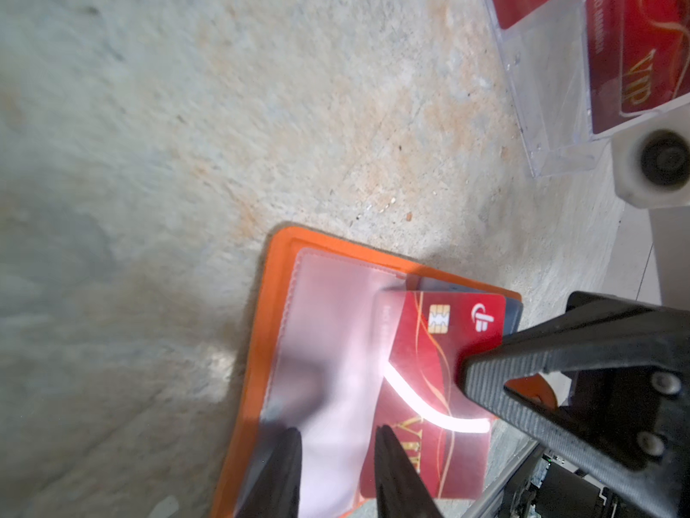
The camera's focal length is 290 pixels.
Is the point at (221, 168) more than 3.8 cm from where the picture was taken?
yes
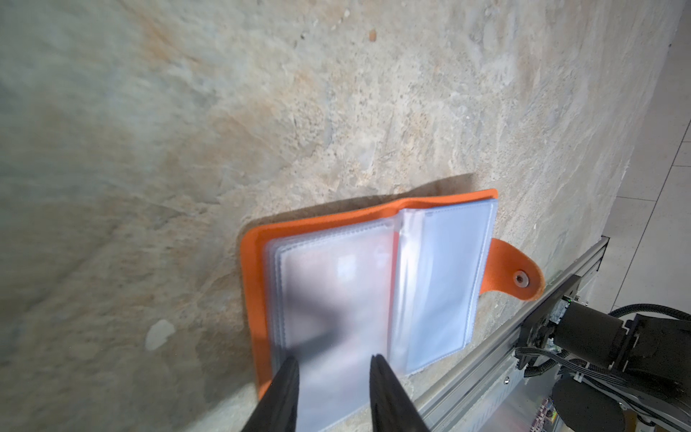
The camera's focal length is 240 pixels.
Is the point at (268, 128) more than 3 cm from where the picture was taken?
yes
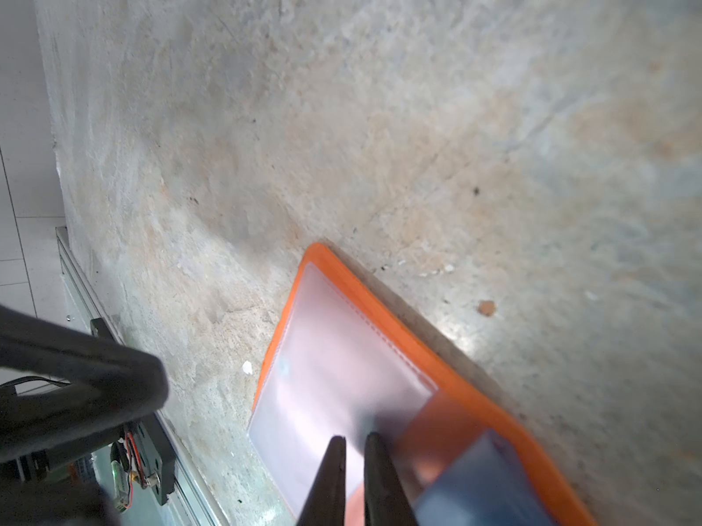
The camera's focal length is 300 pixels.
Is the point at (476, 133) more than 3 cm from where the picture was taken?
yes
